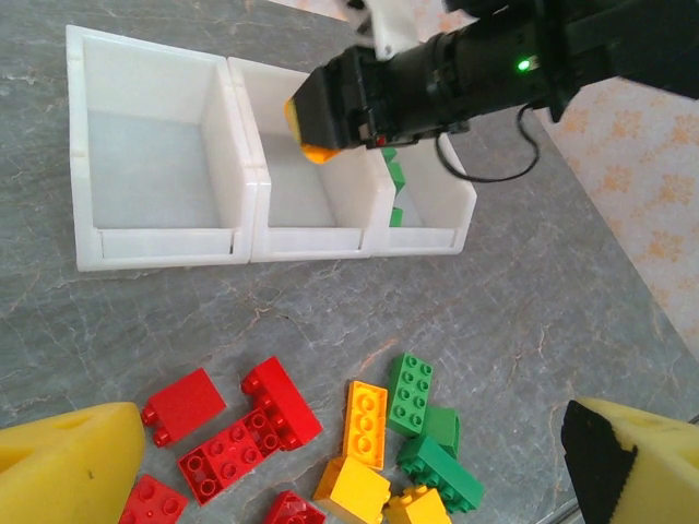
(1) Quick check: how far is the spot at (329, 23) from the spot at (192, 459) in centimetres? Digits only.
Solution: 62.0
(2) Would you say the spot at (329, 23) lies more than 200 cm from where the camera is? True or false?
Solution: false
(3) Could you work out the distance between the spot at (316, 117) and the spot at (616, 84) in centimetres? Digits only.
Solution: 69.9
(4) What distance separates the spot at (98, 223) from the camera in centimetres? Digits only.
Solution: 33.3
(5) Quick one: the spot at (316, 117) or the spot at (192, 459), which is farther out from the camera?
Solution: spot at (316, 117)
